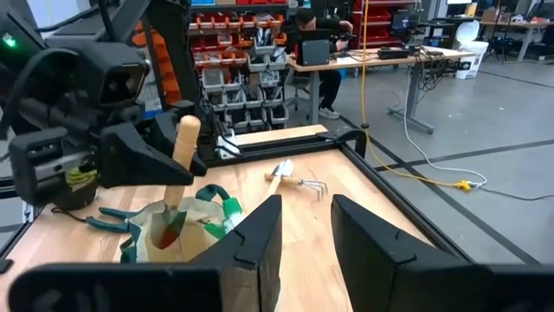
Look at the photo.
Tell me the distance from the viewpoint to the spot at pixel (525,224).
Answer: Approx. 1.716 meters.
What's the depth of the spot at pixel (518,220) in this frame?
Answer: Approx. 1.748 meters.
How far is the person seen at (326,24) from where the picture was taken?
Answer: Approx. 2.435 meters.
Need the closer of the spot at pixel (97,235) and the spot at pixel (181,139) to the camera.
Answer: The spot at pixel (181,139).
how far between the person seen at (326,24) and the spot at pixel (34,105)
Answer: Approx. 2.534 meters.
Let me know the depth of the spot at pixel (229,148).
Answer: Approx. 0.759 meters.
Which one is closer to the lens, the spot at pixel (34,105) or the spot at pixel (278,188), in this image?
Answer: The spot at pixel (34,105).
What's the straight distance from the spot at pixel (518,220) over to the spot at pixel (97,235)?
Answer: Approx. 2.241 meters.
